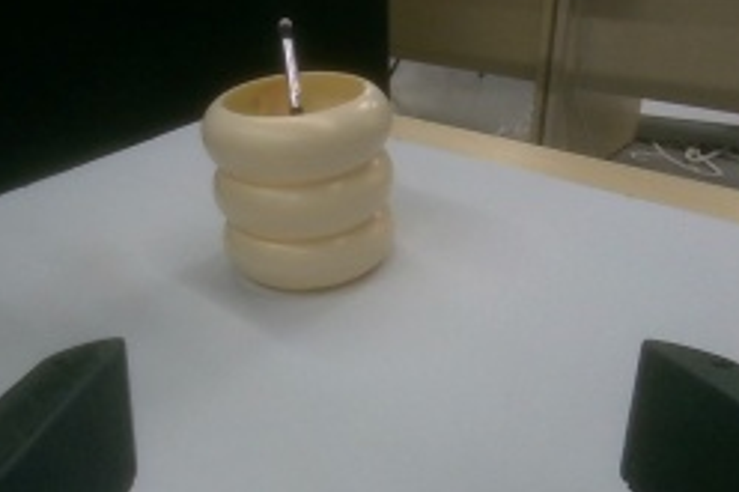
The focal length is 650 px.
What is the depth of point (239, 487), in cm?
25.8
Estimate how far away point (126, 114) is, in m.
0.835
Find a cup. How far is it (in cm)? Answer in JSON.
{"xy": [302, 180], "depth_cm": 32.6}
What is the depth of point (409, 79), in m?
2.895
